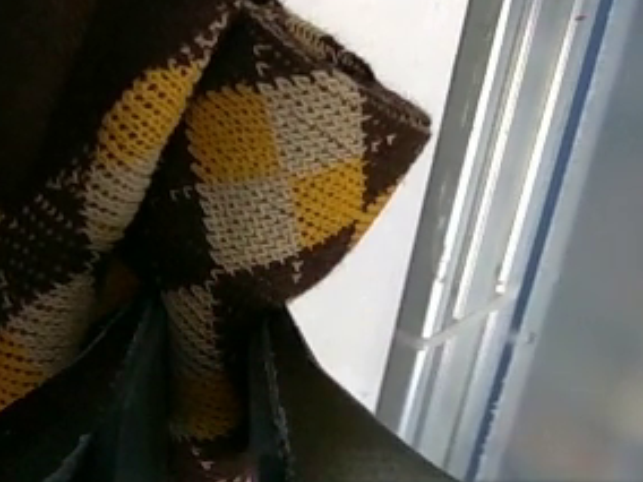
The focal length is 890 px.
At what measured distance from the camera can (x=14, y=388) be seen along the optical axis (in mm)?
118

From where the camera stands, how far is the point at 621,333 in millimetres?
468

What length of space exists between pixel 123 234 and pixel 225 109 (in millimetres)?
23

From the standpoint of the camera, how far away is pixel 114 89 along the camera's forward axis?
0.109 meters

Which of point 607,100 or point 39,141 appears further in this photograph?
point 607,100

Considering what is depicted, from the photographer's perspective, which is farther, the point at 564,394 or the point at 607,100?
the point at 564,394

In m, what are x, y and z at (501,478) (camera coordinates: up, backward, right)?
(-0.101, -0.391, 0.076)

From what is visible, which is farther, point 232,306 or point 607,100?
point 607,100

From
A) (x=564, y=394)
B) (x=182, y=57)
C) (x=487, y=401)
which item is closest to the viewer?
(x=182, y=57)

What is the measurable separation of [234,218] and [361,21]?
0.087 m

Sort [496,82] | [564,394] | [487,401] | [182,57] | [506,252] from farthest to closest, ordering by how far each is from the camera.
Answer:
[564,394], [487,401], [506,252], [496,82], [182,57]

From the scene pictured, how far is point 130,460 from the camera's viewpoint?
0.293 feet

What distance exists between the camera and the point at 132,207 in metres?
0.117

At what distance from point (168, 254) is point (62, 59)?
1.17 inches

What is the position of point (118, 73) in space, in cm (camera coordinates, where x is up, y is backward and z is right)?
(2.1, -10.9, -2.6)

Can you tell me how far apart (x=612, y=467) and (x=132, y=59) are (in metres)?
0.551

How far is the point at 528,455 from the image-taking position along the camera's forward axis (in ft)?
1.360

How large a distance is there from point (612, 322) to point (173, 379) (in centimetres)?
35.4

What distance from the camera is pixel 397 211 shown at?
23.6 cm

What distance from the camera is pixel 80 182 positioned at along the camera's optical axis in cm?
11.1

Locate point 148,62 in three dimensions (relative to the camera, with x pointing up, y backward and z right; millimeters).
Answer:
(22, -108, -22)

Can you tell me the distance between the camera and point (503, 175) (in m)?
0.276
